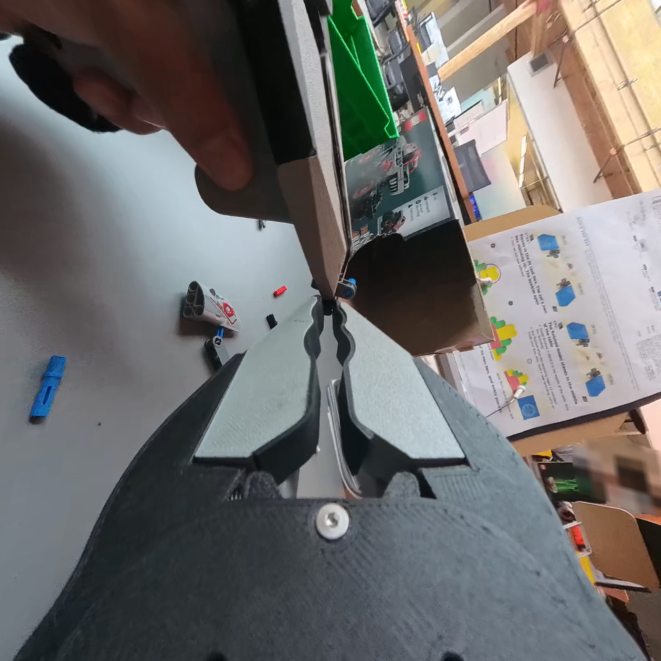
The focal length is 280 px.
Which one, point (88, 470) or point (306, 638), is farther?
point (88, 470)

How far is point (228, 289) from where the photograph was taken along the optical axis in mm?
200

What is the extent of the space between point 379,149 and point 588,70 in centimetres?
660.7

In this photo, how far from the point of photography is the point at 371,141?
37.0 cm

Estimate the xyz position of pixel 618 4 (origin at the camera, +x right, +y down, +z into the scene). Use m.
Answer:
(4.164, -4.723, 4.015)

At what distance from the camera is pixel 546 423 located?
393 millimetres

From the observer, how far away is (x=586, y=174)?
4.927 m

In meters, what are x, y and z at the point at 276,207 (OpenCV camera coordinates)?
(-0.022, -0.050, 0.113)

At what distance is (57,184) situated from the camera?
133mm

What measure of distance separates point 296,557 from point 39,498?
120 millimetres

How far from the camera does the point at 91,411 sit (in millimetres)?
121

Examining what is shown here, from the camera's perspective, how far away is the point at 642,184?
13.280 ft

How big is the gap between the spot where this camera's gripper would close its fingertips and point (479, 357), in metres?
0.330

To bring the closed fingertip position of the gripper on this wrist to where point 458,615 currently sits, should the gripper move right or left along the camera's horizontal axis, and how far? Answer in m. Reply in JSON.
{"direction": "right", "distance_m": 0.019}

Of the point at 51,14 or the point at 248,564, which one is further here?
the point at 51,14

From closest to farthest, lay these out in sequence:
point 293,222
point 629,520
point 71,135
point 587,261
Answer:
1. point 293,222
2. point 71,135
3. point 587,261
4. point 629,520

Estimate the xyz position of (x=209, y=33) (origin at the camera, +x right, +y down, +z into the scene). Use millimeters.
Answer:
(-36, -89, 83)

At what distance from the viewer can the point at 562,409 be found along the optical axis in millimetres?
391

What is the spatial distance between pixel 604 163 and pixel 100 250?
718.0 cm

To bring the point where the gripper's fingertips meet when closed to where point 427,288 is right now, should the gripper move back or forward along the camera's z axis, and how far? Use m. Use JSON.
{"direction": "forward", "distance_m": 0.205}

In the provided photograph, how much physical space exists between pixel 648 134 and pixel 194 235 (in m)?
6.582

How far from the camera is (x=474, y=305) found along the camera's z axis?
0.307 meters

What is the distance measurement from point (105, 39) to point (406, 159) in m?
0.355

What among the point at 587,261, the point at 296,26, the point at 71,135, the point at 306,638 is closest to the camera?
the point at 306,638

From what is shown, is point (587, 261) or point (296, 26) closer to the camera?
point (296, 26)

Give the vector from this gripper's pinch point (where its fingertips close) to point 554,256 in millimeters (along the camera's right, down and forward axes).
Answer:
(321, -92, 244)

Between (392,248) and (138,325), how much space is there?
0.363 m
